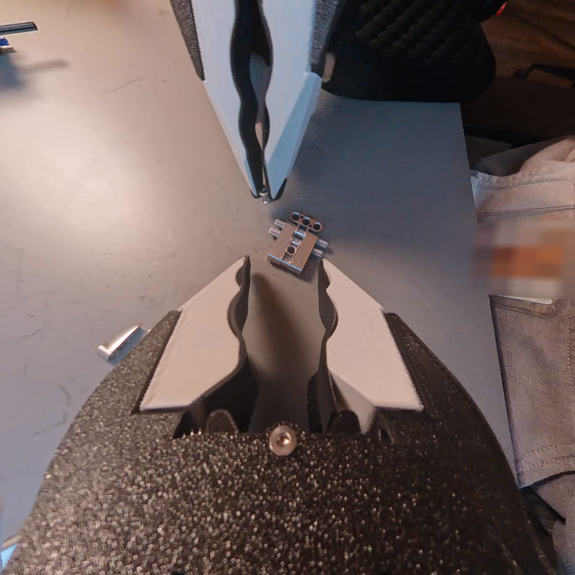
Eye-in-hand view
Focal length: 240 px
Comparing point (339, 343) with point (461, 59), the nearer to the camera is point (339, 343).
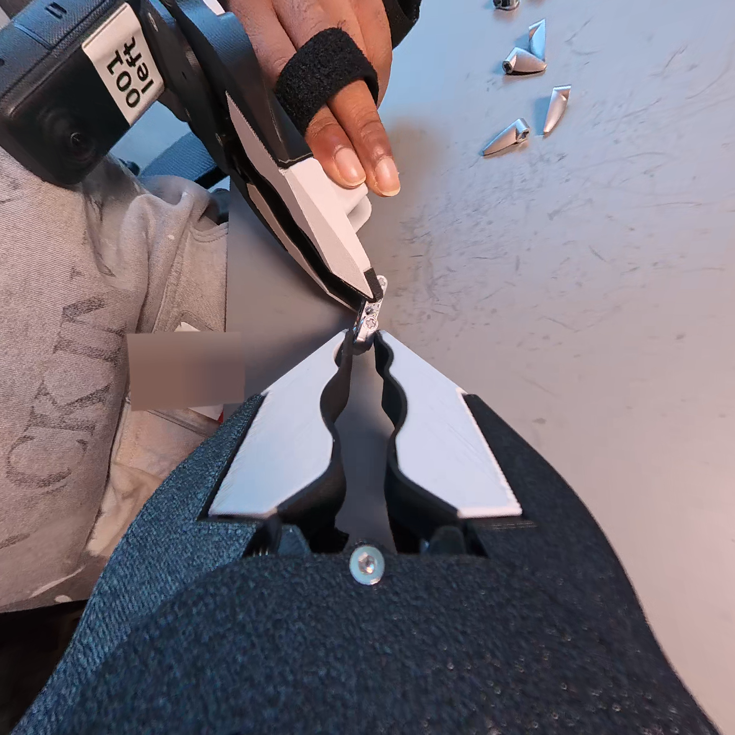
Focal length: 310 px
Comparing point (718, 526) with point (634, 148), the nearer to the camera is point (718, 526).
